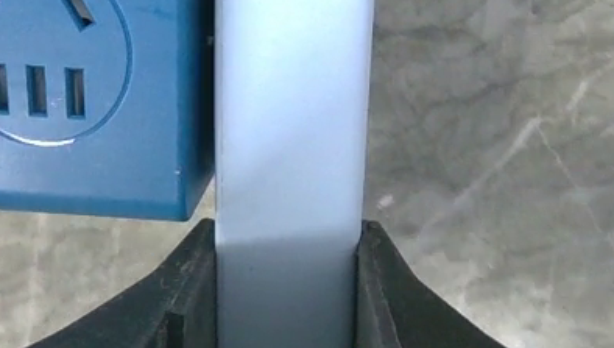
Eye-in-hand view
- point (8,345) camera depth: 26 centimetres
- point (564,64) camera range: 17 centimetres
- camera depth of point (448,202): 18 centimetres
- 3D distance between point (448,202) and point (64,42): 11 centimetres
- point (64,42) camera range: 11 centimetres
